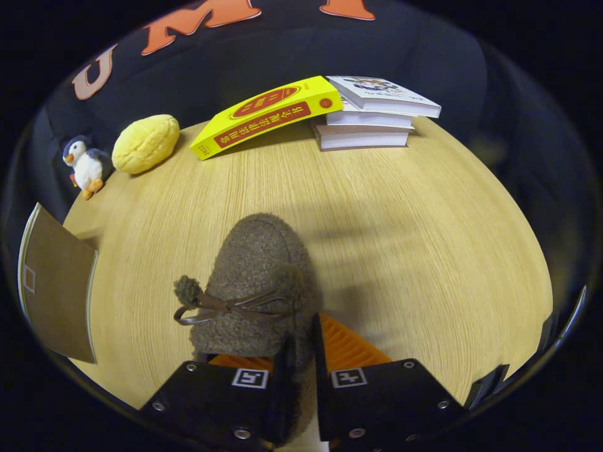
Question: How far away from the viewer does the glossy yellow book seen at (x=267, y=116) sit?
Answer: 264 millimeters.

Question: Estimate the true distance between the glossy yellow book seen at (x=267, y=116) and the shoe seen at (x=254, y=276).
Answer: 264 millimeters.

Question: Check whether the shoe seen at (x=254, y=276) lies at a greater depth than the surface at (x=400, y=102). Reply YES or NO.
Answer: NO.

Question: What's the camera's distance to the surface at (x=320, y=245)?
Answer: 202 millimeters.

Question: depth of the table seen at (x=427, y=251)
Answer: 185 millimeters.

